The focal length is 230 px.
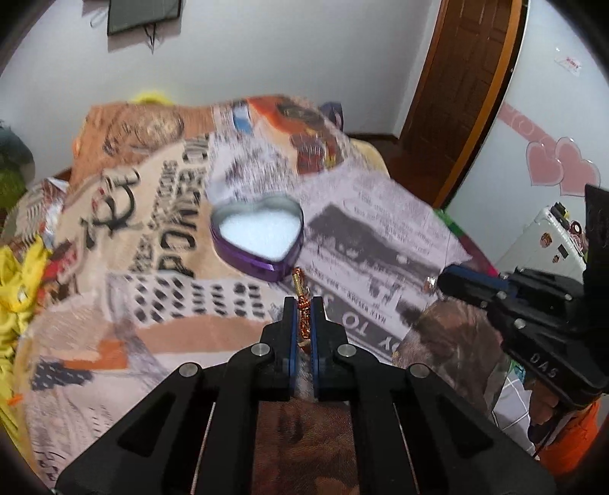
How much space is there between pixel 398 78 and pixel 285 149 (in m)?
1.884

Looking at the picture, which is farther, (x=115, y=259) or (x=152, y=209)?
(x=152, y=209)

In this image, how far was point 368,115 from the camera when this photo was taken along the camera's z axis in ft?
5.692

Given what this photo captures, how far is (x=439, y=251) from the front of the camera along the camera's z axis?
281 millimetres

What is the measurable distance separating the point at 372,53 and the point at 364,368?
195.6cm

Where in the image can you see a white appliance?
[551, 243]

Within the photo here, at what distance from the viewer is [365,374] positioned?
66 mm

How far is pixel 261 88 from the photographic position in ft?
3.950

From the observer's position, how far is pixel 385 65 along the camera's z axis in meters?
1.378

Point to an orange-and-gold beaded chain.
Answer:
[302, 304]

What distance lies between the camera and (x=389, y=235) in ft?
0.935

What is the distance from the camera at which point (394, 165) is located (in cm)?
176.0

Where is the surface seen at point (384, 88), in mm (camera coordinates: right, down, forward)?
(664, -1321, 1562)

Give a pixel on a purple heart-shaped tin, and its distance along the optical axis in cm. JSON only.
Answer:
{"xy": [263, 237], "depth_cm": 23.6}

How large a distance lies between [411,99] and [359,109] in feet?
1.869

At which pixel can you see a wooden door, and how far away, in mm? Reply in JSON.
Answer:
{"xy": [456, 95], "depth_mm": 1257}

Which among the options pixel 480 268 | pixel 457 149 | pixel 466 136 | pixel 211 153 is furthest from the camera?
pixel 457 149

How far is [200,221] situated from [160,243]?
0.187 ft

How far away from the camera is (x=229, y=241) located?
21.6cm

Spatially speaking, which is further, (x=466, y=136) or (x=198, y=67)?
(x=466, y=136)

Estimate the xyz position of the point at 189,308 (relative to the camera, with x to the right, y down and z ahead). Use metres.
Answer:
(-0.098, 0.054, 0.176)
